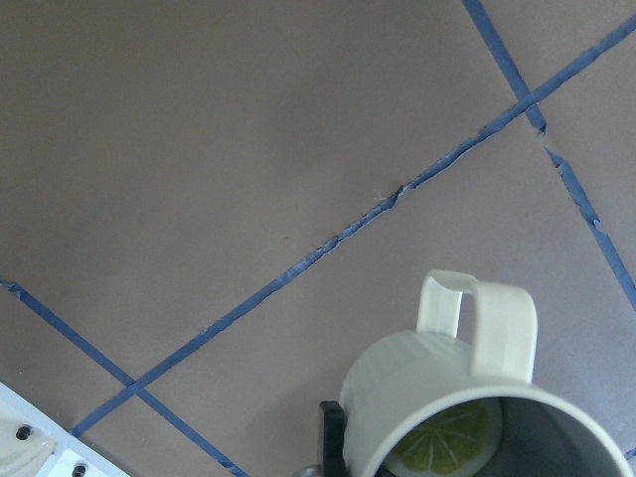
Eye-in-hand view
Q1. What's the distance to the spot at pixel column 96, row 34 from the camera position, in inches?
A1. 12.0in

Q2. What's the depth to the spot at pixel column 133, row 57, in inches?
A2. 12.3in

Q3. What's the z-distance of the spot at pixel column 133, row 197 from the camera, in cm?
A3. 34.6cm

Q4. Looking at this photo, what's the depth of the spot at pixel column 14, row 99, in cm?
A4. 31.6cm

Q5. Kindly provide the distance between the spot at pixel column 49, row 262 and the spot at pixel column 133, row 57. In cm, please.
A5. 17.2cm

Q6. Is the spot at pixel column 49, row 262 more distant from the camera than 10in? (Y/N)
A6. Y

